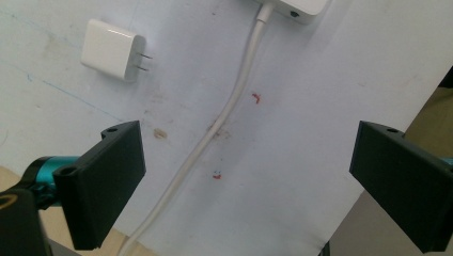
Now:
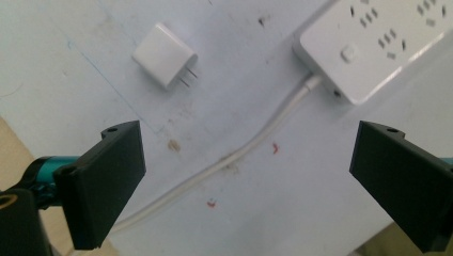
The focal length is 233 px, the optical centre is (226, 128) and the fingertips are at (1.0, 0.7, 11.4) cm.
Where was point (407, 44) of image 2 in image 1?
out of view
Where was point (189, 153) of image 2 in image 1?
[176, 135]
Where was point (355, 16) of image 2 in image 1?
out of view
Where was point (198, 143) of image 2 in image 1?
[180, 122]
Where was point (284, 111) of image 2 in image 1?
[249, 56]
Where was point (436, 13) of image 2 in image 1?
out of view
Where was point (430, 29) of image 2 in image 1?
out of view
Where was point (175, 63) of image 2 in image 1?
[123, 53]
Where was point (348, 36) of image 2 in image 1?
out of view
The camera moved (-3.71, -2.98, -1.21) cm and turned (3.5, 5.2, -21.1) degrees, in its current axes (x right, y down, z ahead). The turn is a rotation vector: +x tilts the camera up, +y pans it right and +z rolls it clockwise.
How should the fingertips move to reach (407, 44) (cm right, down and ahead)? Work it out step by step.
Same point in image 1: out of view, so can't triangulate
Depth ~ 20.7 cm
Right of the camera ~ 16.3 cm
Down from the camera ~ -7.6 cm
Offset = (right, down, depth) - fingertips = (16.3, -7.6, 20.7) - (1.0, 0.7, 11.4) = (15.3, -8.3, 9.3) cm
Between the fingers? no
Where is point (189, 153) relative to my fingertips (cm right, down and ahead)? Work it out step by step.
Same point in image 1: (176, 135)
Lens distortion: small
Corrected for the turn = (176, 135) rotated by (-3.5, -5.2, 21.1) degrees = (152, 126)
Shift in x = 152 - 189 = -37 px
Pixels from centre = 152 - 226 = -74 px
Depth = (focal length * move right - pixels from centre * move ahead) / shift = (233 * (-3.71) - (-74) * (-1.21)) / (-37) = (-864.43 - 89.54) / (-37) = -953.97 / (-37) = 25.8 cm
Right of the camera = (x - centre x) * depth / focal length = (189 - 226) * 25.8 / 233 = -4.1 cm
Down from the camera = (y - centre y) * depth / focal length = (153 - 128) * 25.8 / 233 = 2.8 cm
Offset = (right, down, depth) - fingertips = (-4.1, 2.8, 25.8) - (1.0, 0.7, 11.4) = (-5.1, 2.1, 14.4) cm
Between the fingers? no
